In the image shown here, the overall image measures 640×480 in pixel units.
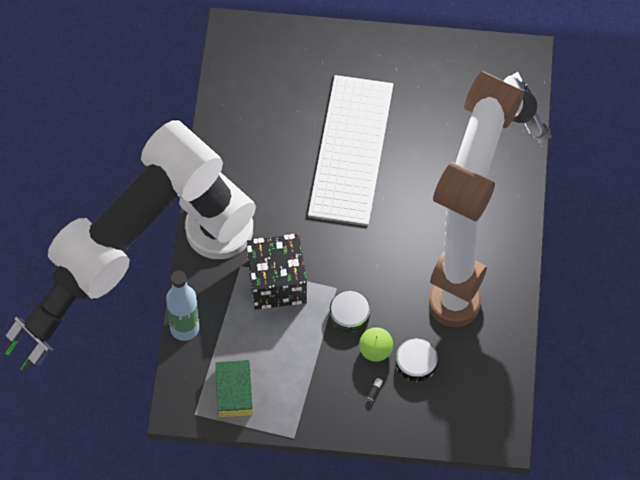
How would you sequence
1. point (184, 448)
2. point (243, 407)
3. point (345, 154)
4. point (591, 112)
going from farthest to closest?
point (591, 112) > point (184, 448) > point (345, 154) > point (243, 407)

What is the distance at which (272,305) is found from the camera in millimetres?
4374

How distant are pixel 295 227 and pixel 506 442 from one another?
0.66 meters

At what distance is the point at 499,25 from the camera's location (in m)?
5.48

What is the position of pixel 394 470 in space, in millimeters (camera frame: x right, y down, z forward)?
(174, 539, 4893)

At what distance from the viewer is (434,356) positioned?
4296 mm

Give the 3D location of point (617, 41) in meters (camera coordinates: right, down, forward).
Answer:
(0.775, -0.517, 5.458)

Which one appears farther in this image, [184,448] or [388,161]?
[184,448]

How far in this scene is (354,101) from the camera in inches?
181.29

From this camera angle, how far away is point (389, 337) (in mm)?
4297

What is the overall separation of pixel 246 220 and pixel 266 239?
0.07 meters

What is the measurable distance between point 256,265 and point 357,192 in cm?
31.4

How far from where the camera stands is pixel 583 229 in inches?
204.56

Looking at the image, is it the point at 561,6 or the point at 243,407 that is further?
the point at 561,6

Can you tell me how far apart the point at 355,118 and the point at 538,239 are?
0.48 metres

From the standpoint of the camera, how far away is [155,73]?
5.40 metres

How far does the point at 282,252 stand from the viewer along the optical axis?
433.9 cm
